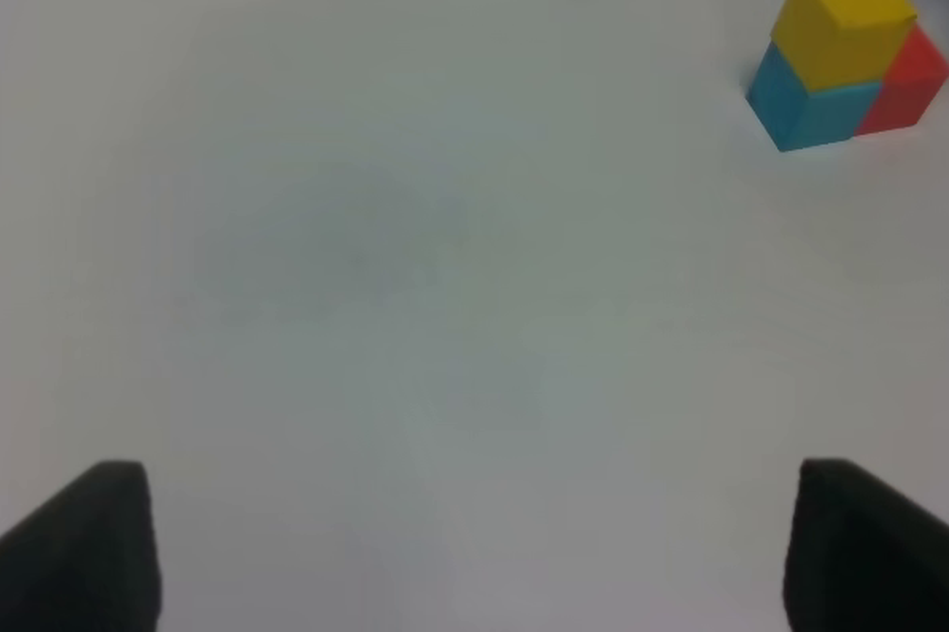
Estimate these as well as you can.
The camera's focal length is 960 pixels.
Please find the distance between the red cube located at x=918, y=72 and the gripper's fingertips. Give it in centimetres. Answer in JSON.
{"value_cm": 40.7}
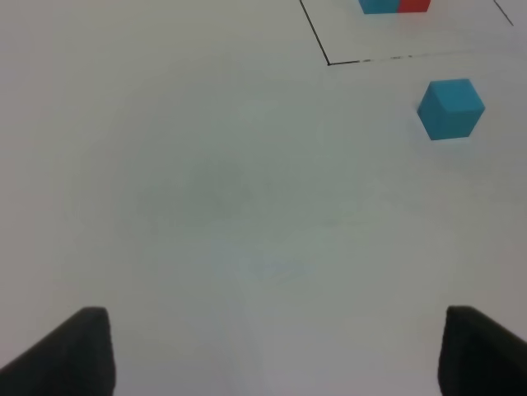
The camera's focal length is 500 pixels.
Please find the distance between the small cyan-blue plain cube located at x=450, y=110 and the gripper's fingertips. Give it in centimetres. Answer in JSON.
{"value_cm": 37.1}
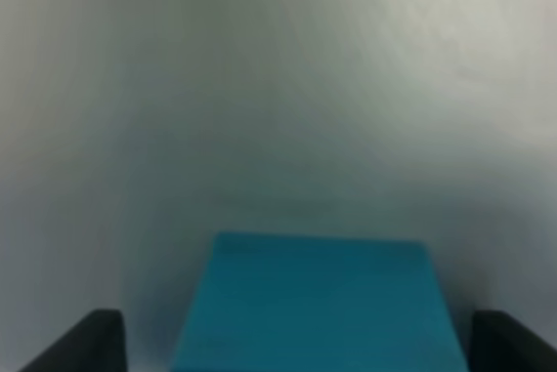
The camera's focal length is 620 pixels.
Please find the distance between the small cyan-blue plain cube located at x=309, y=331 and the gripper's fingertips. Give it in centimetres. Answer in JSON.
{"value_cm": 2.8}
